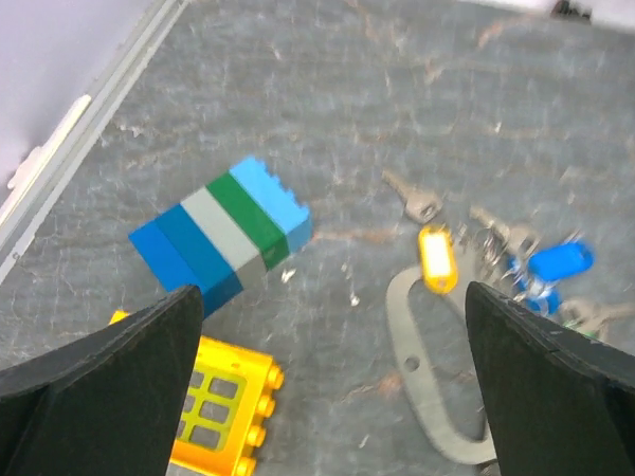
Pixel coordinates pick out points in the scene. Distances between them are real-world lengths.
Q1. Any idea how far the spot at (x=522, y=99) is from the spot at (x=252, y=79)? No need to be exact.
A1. 23 cm.

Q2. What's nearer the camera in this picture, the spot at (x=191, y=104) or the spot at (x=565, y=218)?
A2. The spot at (x=565, y=218).

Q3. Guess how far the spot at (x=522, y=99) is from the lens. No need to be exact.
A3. 37 cm.

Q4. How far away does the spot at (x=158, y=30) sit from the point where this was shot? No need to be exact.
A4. 43 cm.

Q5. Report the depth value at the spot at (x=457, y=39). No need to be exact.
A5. 41 cm.

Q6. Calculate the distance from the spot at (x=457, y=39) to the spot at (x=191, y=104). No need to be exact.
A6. 24 cm.

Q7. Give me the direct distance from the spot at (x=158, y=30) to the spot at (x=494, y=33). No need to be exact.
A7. 31 cm.

